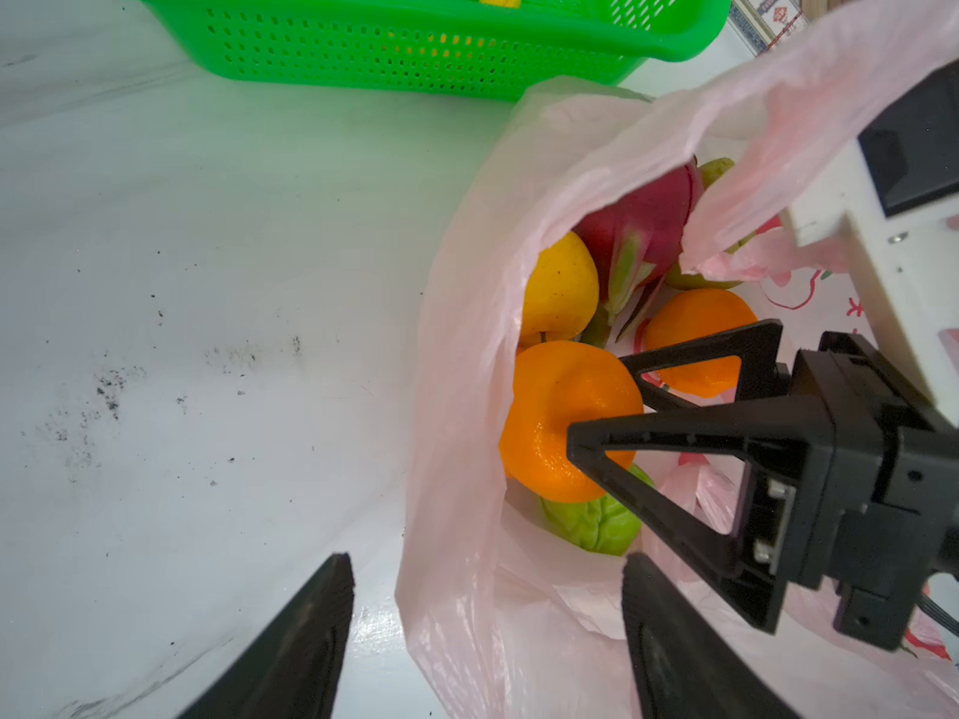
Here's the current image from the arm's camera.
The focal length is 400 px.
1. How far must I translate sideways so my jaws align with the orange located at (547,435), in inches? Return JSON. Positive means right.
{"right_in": 1.1}
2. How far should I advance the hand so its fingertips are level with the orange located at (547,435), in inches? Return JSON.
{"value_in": 3.2}
